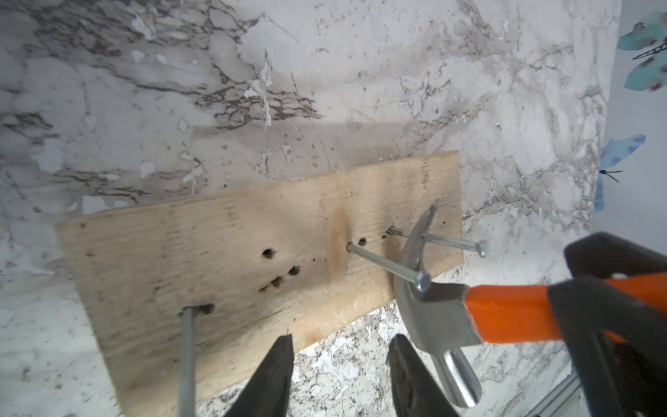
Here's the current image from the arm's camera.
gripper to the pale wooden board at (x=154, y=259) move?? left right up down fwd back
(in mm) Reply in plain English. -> The TCP reaches the pale wooden board after a tool-frame translation of 61 millimeters left, 40 millimeters up and 0 millimeters forward.
